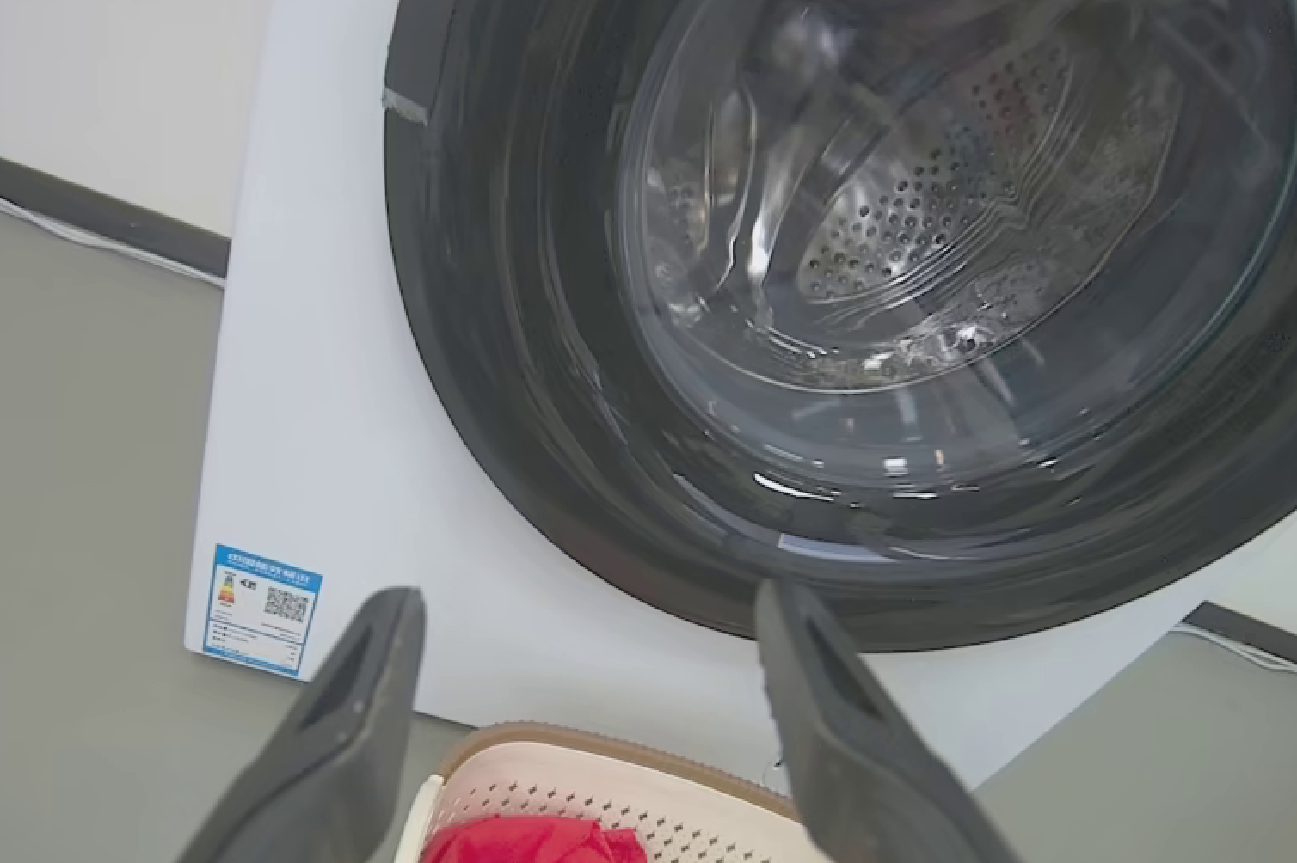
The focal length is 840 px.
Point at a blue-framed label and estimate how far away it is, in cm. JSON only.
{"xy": [264, 593], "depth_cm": 54.6}
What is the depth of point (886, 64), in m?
0.39
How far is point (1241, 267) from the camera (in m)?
0.39
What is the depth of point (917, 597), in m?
0.49
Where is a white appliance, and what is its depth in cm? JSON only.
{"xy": [355, 504], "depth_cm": 49.7}
